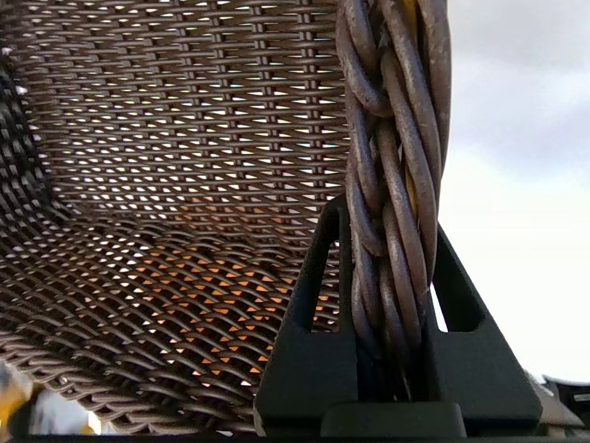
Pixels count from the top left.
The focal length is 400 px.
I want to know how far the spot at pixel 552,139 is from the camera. 31.3 cm
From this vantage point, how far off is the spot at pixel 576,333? 34.9 cm
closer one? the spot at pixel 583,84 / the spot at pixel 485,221 The spot at pixel 583,84
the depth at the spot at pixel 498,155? 35.0 cm
